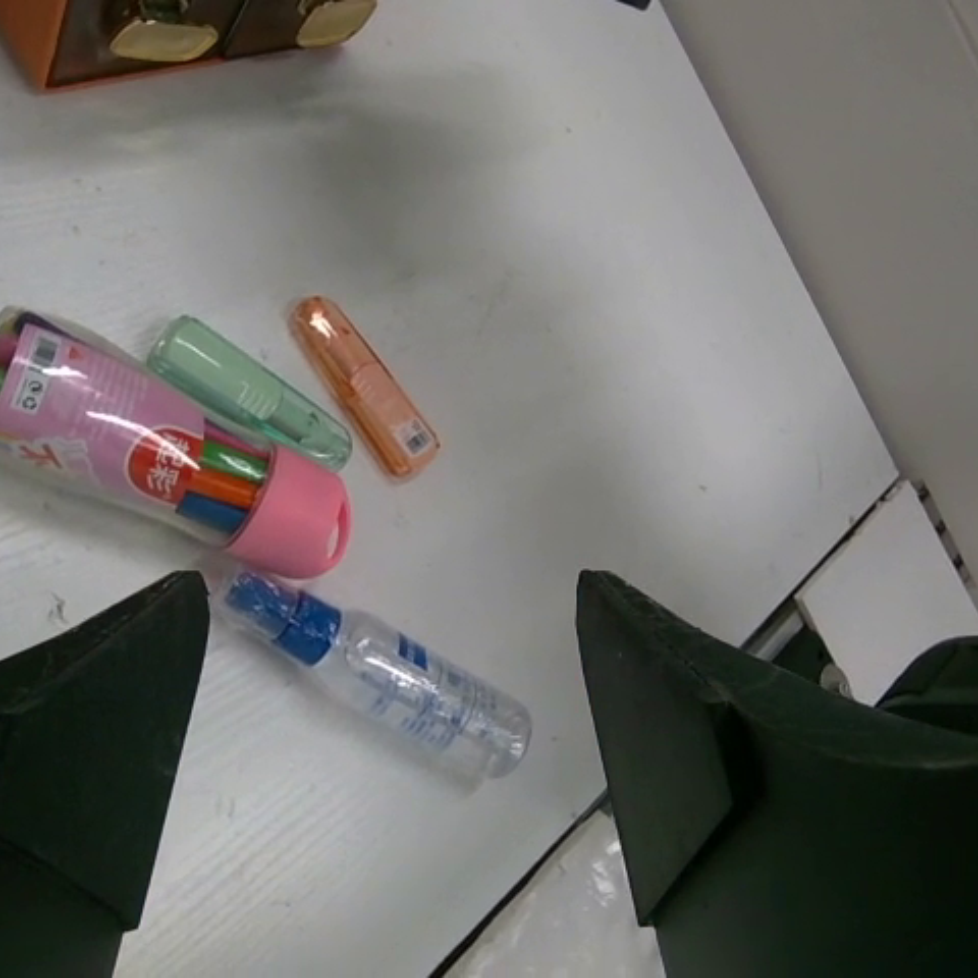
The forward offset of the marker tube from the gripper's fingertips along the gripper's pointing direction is 8.6 centimeters.
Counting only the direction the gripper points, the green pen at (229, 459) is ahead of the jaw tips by 9.5 centimeters.
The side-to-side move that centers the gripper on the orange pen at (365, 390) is 1.5 centimeters left.
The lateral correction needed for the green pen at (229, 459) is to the left.
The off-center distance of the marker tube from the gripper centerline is 7.7 centimeters left.
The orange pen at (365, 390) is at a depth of 33.3 centimeters.
